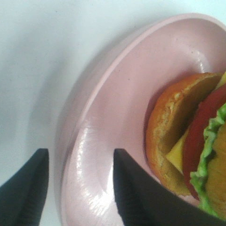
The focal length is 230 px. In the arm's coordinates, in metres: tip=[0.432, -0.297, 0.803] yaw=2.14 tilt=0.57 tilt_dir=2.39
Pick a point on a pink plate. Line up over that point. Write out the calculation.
Pink plate: at (119, 94)
Going straight down, the gripper lands at: (51, 142)
Gap right in the picture: about 0.052 m
Gap up in the picture: about 0.027 m
Picture right, in the arm's axes = (cos(yaw), sin(yaw)) = (cos(2.14), sin(2.14)) = (-0.539, 0.842)
Picture up, in the arm's axes = (-sin(yaw), cos(yaw)) = (-0.842, -0.539)
Move = gap right * picture right + gap up * picture up = 0.052 * (-0.539, 0.842) + 0.027 * (-0.842, -0.539) = (-0.051, 0.029) m
Goal = tip + move = (0.432, -0.297) + (-0.051, 0.029) = (0.381, -0.268) m
Length of the move = sqrt((-0.051)^2 + 0.029^2) = 0.059 m
Already lined up (within 0.02 m)? 0.059 >= 0.02, so no
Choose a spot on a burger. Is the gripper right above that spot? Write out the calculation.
Burger: at (195, 156)
Going straight down, the gripper lands at: (51, 142)
Gap right in the picture: about 0.076 m
Gap up in the picture: about -0.008 m
Picture right, in the arm's axes = (cos(yaw), sin(yaw)) = (cos(2.14), sin(2.14)) = (-0.539, 0.842)
Picture up, in the arm's axes = (-sin(yaw), cos(yaw)) = (-0.842, -0.539)
Move = gap right * picture right + gap up * picture up = 0.076 * (-0.539, 0.842) + (-0.008) * (-0.842, -0.539) = (-0.034, 0.068) m
Goal = tip + move = (0.432, -0.297) + (-0.034, 0.068) = (0.398, -0.229) m
Length of the move = sqrt((-0.034)^2 + 0.068^2) = 0.076 m
Lined up (within 0.02 m)? 0.076 >= 0.02, so no
